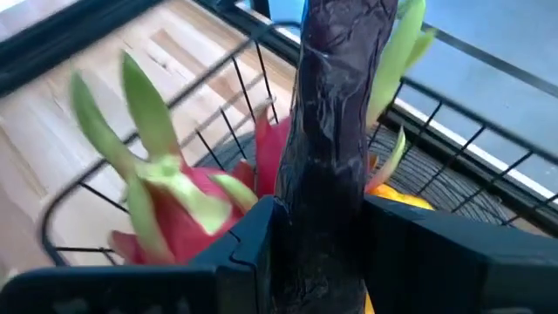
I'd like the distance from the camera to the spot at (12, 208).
0.295 meters
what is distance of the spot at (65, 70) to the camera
0.383 meters
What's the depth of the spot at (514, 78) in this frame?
1.412 meters
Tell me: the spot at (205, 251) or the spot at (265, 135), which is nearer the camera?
the spot at (205, 251)
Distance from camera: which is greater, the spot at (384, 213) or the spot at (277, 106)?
the spot at (277, 106)
